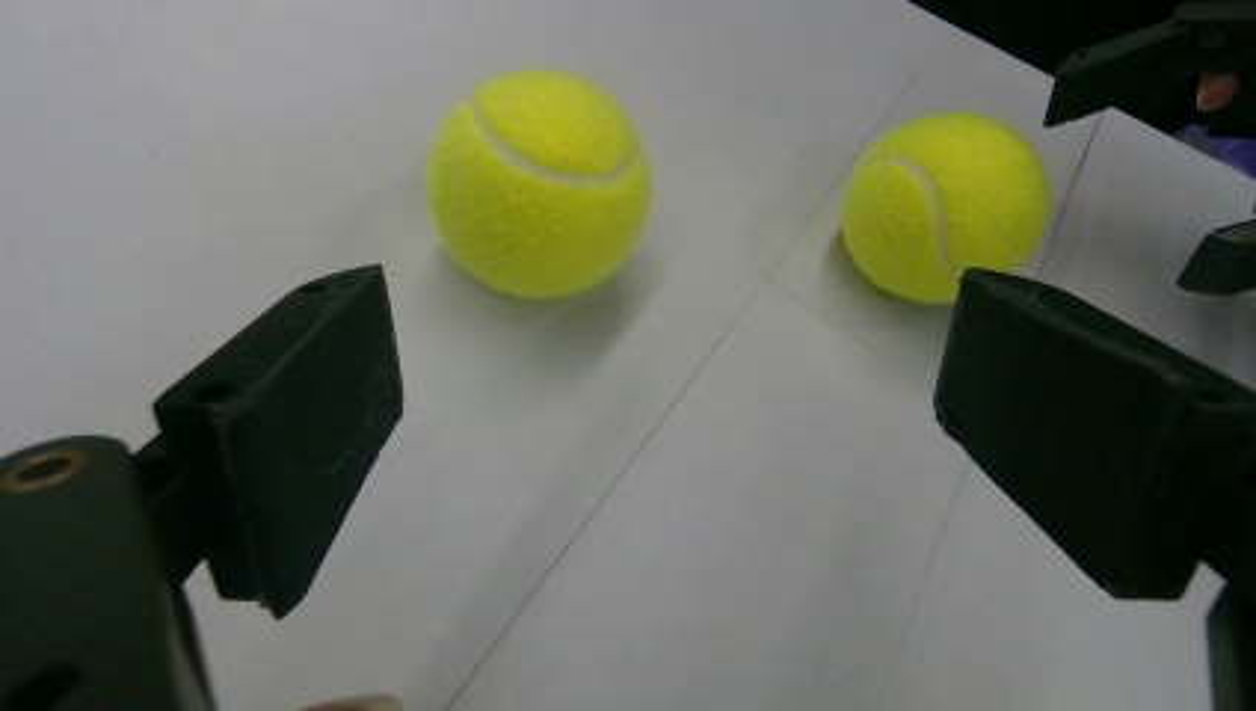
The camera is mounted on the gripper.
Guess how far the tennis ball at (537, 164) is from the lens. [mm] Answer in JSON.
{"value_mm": 165}

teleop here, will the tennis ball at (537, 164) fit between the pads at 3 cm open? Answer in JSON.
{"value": false}

